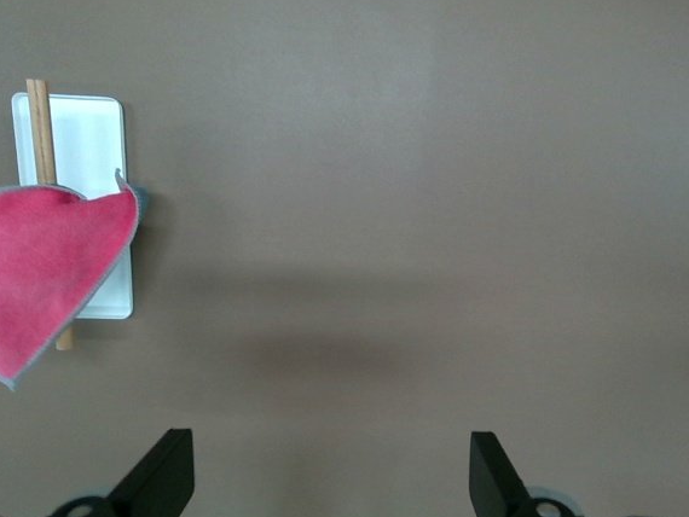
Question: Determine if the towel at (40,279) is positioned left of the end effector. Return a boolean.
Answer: True

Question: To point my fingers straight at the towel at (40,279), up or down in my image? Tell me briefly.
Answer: Needs to go up.

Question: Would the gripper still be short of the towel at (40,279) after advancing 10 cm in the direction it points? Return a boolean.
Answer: True

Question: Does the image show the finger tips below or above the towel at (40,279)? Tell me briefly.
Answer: In the image, the finger tips are below the towel at (40,279).

